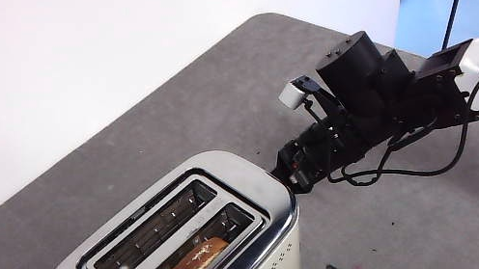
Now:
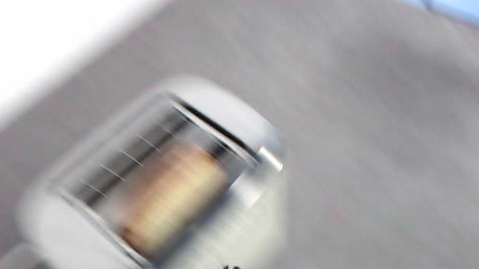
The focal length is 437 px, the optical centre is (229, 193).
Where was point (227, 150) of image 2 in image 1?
[247, 216]
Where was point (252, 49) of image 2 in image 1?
[270, 108]
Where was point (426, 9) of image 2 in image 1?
hidden
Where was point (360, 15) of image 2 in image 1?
hidden
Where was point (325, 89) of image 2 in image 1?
hidden
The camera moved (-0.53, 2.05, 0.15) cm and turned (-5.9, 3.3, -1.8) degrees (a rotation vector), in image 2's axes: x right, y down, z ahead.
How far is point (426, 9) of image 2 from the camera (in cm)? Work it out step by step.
Match in image 1: hidden, so can't triangulate
Estimated depth ≈ 81.4 cm
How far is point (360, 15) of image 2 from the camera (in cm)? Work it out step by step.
Match in image 1: hidden, so can't triangulate
Estimated depth ≈ 81.8 cm
